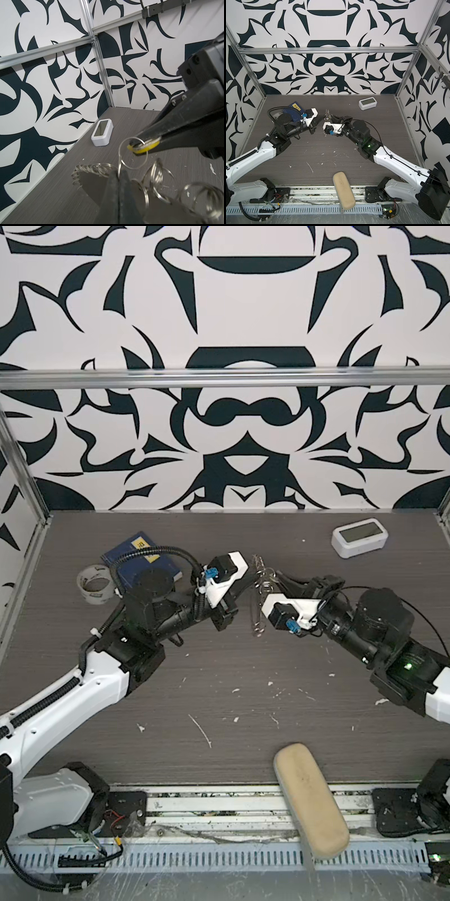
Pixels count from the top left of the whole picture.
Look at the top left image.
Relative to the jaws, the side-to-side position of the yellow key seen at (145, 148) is 0.9 in right.
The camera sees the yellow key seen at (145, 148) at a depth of 3.9 in.
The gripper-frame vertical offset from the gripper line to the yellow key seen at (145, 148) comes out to 0.6 in up.
